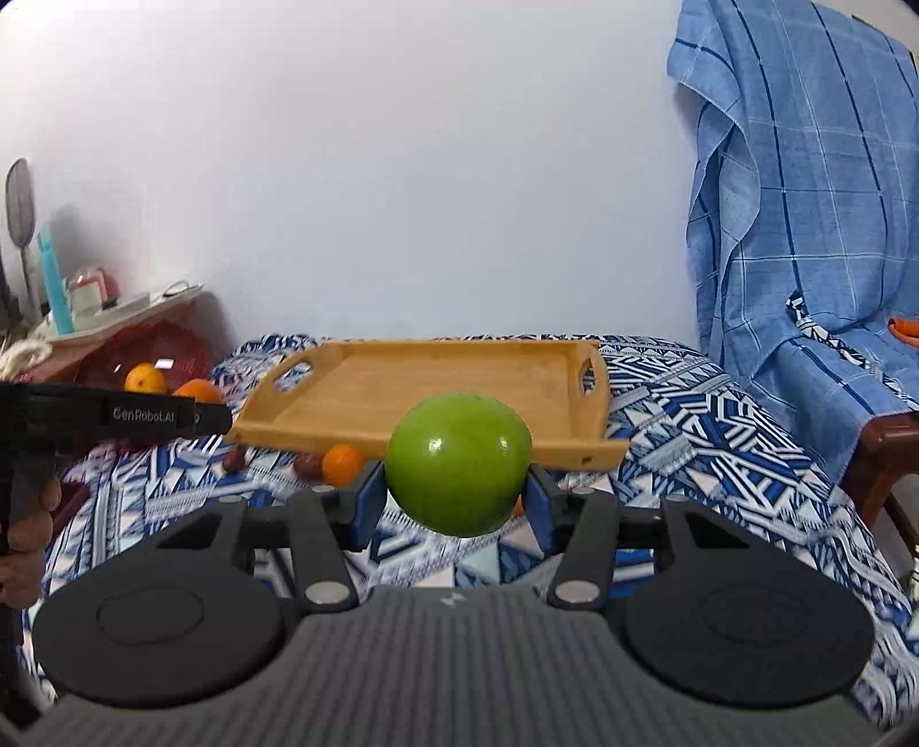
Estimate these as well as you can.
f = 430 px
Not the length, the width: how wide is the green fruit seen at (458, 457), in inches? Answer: The green fruit seen at (458, 457): about 1.7 inches.
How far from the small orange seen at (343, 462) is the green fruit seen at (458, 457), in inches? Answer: Best guess: 8.3 inches.
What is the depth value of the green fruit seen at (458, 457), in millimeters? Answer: Looks like 122 millimeters.
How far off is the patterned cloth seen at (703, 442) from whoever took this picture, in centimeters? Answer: I'd estimate 34.5 centimeters.
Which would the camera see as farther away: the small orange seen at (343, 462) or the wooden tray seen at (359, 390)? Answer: I'd go with the wooden tray.
